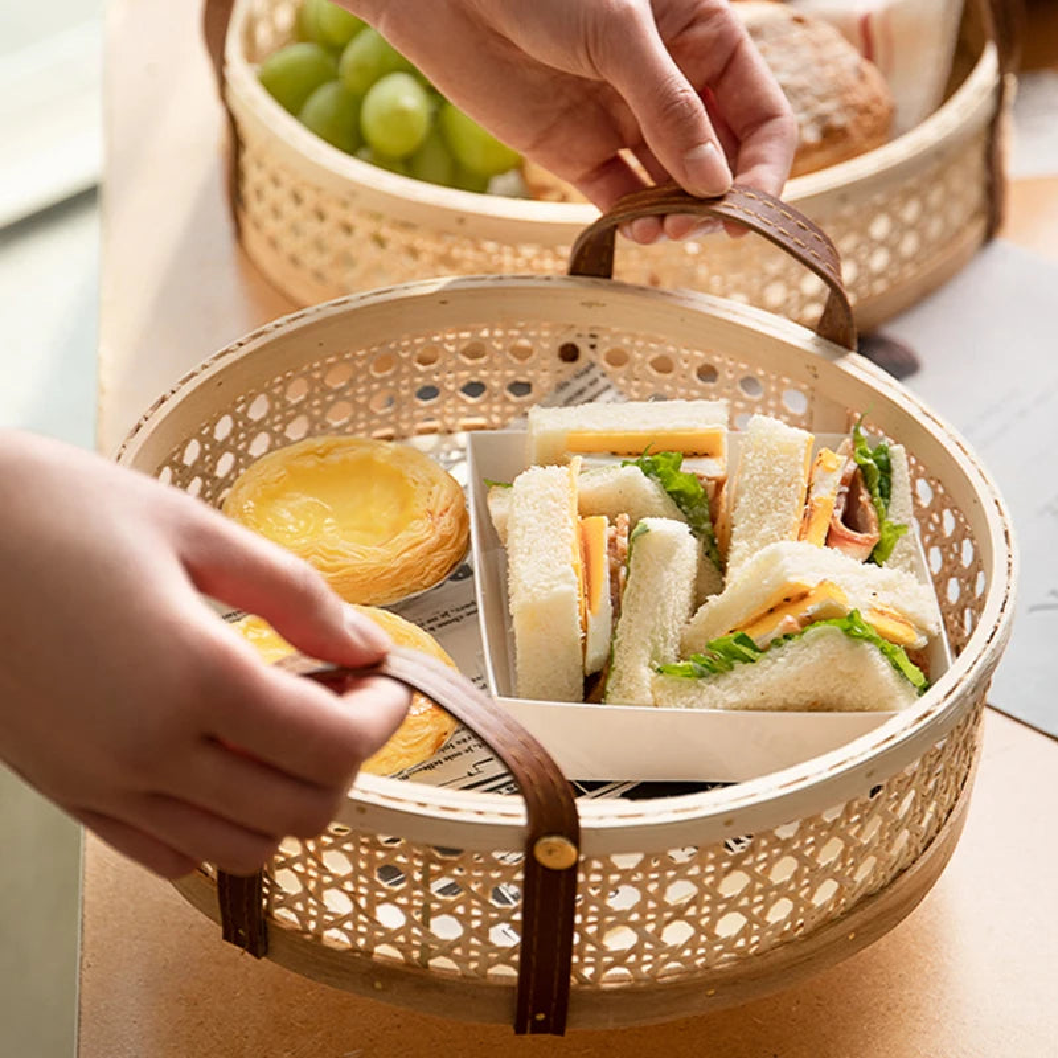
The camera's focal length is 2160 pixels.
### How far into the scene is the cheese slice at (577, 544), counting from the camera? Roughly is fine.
703 mm

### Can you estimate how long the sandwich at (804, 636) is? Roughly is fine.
89 mm

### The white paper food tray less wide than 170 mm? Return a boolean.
true

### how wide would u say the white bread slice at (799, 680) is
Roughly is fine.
50 mm

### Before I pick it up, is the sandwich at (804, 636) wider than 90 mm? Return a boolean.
false

